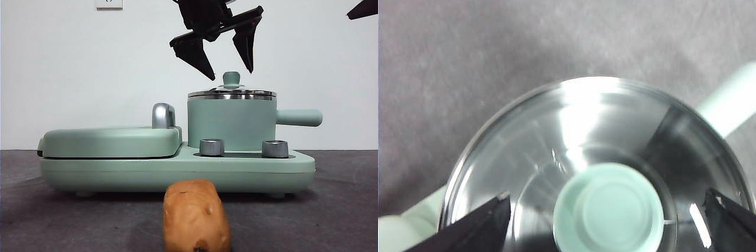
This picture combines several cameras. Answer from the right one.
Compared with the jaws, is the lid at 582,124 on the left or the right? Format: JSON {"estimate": "left"}
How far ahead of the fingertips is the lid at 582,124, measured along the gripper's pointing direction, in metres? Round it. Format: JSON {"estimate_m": 0.08}
